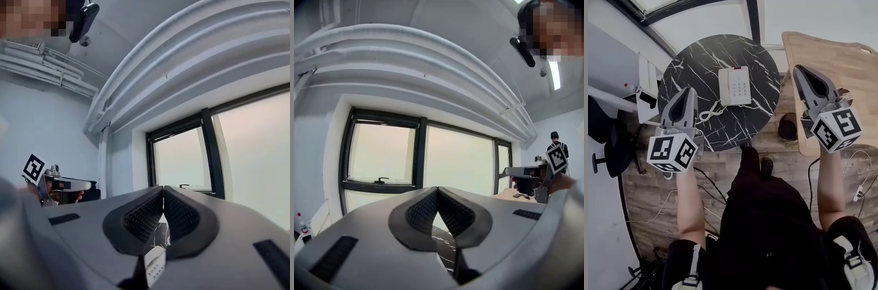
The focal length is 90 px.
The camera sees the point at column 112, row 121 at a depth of 1.681 m.
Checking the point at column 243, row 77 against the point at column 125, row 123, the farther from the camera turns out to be the point at column 125, row 123.
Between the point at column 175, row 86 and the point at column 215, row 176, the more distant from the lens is the point at column 175, row 86.
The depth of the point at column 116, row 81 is 0.763 m.
